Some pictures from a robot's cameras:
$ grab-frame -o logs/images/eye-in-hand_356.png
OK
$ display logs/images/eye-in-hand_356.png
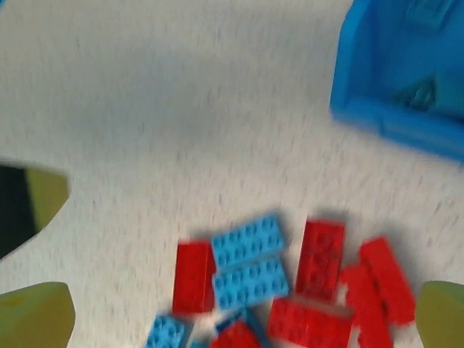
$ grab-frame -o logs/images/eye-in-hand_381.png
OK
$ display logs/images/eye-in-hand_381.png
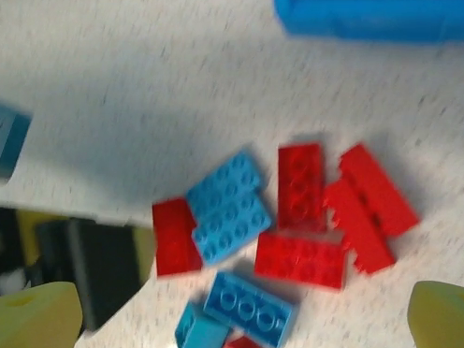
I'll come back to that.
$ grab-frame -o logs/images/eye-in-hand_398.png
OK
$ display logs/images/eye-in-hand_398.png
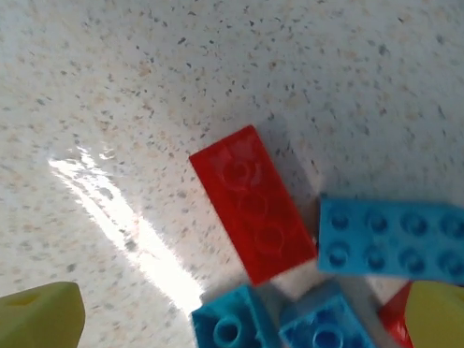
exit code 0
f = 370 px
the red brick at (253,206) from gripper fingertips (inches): 2.7
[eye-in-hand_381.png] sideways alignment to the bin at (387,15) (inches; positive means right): 3.7
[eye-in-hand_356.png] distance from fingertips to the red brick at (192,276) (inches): 9.8
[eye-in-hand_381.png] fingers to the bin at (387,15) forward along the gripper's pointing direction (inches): 7.2
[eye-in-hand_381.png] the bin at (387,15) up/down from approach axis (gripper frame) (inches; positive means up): 2.1
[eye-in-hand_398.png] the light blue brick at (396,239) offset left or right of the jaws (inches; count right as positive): 2.6
